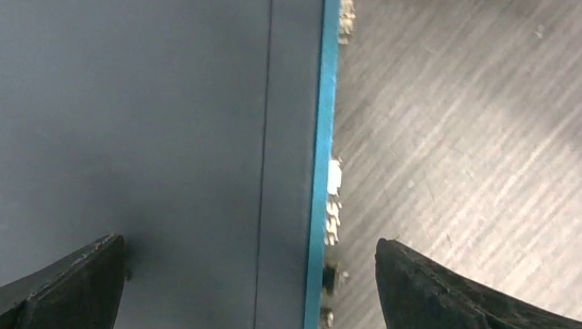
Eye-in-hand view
camera distance: point x=108, y=80 less than point x=490, y=242?
yes
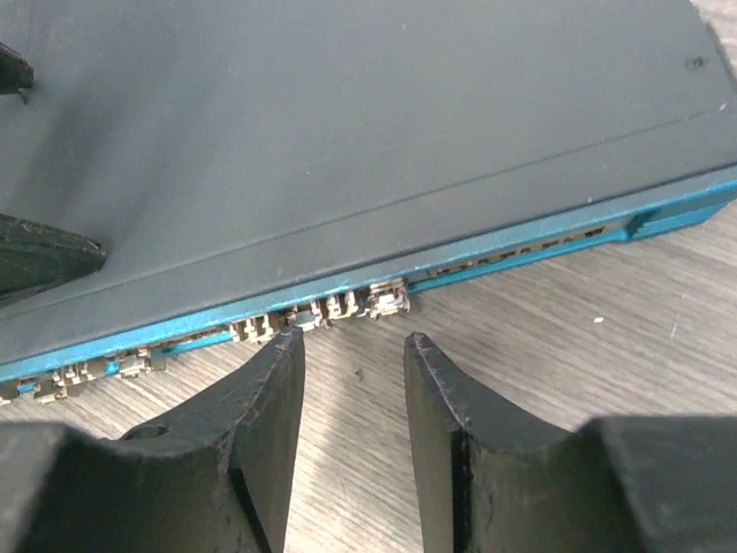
camera distance: point x=510, y=126 less than point x=129, y=154?
yes
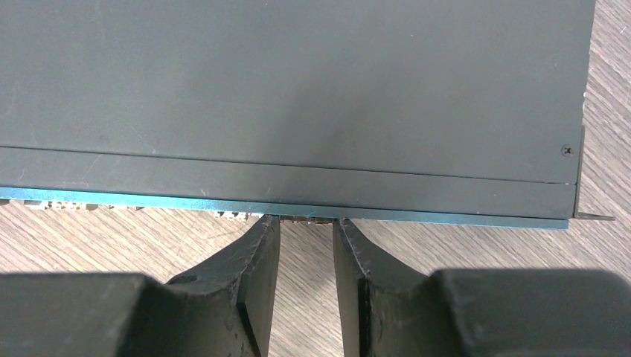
camera distance: point x=164, y=56 less than point x=593, y=140?
yes
